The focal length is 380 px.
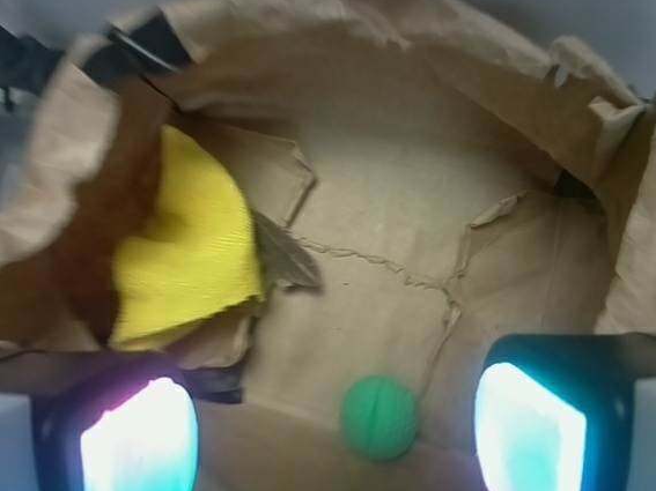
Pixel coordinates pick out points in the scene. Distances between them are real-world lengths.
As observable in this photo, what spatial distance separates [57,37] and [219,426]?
0.989 ft

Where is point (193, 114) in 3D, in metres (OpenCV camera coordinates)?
(-0.085, -0.083, 0.235)

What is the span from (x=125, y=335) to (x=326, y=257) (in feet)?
0.38

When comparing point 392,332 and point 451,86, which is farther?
point 392,332

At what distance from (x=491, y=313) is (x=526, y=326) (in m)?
0.02

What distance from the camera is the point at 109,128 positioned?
14.1cm

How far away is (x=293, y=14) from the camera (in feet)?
0.55

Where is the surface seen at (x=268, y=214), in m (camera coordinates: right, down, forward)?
(-0.036, -0.019, 0.234)

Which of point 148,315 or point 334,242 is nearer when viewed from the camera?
point 148,315

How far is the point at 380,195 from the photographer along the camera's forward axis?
233 millimetres

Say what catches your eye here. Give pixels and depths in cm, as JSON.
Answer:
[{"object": "green ball", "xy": [381, 417], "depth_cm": 18.2}]

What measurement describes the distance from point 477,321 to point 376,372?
0.209ft

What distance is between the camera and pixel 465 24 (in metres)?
0.15

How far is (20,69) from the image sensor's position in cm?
24.8

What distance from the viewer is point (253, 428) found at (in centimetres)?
20.3

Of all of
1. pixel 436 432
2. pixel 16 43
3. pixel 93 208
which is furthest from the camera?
pixel 16 43

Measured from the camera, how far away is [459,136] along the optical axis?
0.724 ft

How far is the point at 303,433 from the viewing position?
206mm
